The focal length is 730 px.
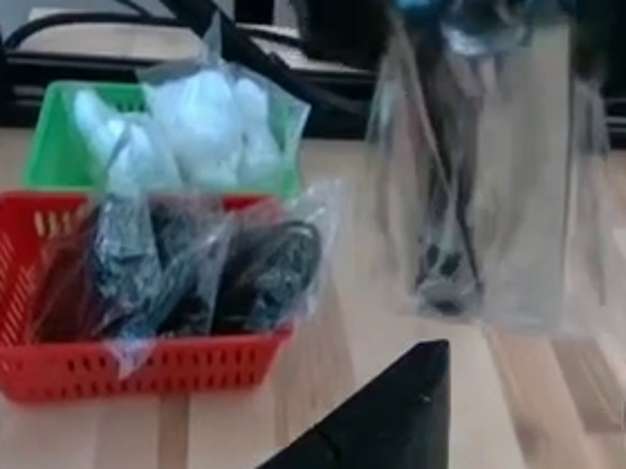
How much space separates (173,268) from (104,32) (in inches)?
14.83

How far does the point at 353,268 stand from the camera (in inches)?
19.53

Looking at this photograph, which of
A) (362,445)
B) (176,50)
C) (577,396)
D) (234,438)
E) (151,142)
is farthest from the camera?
(176,50)

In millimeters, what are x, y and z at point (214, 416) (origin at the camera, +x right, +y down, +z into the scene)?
(-50, 97, 407)

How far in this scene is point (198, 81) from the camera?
0.485m

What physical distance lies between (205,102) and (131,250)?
0.484 ft

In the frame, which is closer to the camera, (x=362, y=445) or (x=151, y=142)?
(x=362, y=445)

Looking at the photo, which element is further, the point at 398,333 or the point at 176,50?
the point at 176,50

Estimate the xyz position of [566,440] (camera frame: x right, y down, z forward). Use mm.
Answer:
(146, 121, 402)

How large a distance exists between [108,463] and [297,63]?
0.400 m

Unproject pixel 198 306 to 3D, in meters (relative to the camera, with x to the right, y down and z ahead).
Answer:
(-0.055, 0.036, 0.385)

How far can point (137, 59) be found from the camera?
0.632 meters

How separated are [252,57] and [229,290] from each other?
7.95 inches

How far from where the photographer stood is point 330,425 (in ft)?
0.254

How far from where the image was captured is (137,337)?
1.188ft

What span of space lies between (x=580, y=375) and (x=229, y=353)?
0.216 metres

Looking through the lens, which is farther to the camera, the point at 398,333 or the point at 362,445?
the point at 398,333

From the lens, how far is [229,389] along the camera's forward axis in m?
0.419

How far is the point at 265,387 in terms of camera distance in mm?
422

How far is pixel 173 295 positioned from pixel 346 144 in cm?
26.9

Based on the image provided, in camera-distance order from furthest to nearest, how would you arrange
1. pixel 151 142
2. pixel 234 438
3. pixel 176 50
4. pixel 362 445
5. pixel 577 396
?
pixel 176 50, pixel 151 142, pixel 577 396, pixel 234 438, pixel 362 445

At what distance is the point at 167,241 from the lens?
384 millimetres

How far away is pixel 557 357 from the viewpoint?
44.8 centimetres
